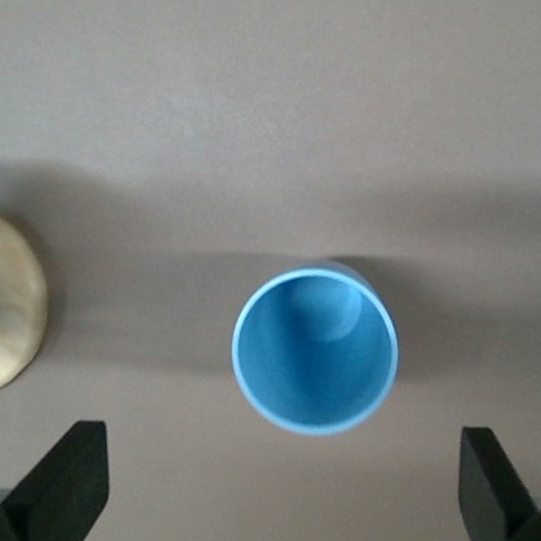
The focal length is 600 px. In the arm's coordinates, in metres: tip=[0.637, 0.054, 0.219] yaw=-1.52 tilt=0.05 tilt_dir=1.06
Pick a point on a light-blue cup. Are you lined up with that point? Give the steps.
Light-blue cup: pixel (313, 336)
Spot straight below the gripper: (323, 310)
Error right in the picture ≈ -0.007 m
Error up in the picture ≈ -0.016 m
Picture right, in the arm's axes = (cos(yaw), sin(yaw)) = (cos(-1.52), sin(-1.52)) = (0.051, -0.999)
Picture up, in the arm's axes = (-sin(yaw), cos(yaw)) = (0.999, 0.051)
Move = error right · picture right + error up · picture up = -0.007 · (0.051, -0.999) + (-0.016) · (0.999, 0.051) = (-0.016, 0.006) m
New position = tip + move = (0.637, 0.054) + (-0.016, 0.006) = (0.621, 0.060) m
Length of the move = √((-0.016)² + 0.006²) = 0.017 m
Lined up (within 0.02 m)? 0.017 < 0.02, so yes
